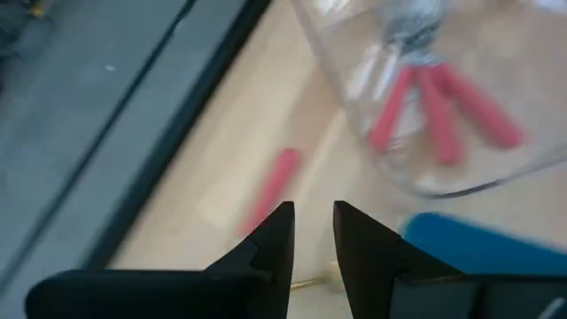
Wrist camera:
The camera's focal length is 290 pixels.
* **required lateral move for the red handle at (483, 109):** right
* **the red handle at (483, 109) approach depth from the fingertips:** 15 centimetres
